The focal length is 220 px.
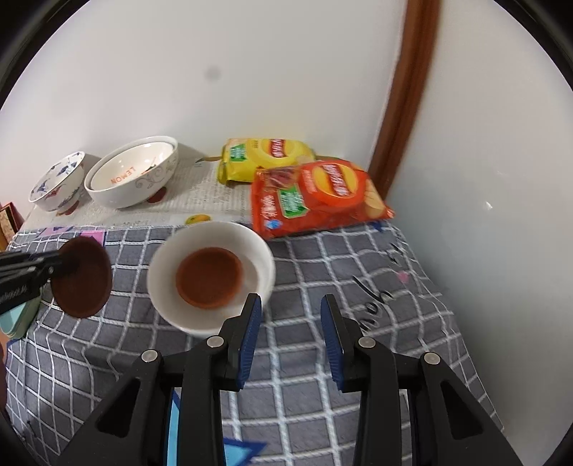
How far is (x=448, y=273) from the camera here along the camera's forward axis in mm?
334

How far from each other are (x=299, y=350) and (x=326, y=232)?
176 millimetres

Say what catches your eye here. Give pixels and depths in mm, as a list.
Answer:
- grey checked cloth (358,273): 269 mm

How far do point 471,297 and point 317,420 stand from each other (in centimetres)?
32.6

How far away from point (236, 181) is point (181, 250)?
186 mm

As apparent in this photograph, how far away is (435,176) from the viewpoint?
357 mm

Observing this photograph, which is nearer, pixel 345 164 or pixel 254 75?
pixel 345 164

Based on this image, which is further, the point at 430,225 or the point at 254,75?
the point at 430,225

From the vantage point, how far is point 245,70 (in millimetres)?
340

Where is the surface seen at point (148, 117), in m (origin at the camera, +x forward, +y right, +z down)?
(0.358, -0.294, -0.251)

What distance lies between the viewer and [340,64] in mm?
348

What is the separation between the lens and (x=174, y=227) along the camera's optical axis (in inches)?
11.35

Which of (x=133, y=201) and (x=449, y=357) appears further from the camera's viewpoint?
(x=133, y=201)

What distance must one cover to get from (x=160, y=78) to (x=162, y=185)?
0.234 meters

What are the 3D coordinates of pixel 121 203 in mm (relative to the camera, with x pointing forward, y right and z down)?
(284, -269, -52)

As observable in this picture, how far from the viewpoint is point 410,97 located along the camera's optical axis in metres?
0.354

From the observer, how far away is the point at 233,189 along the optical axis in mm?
373

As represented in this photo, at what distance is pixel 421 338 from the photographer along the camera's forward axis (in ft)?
0.669
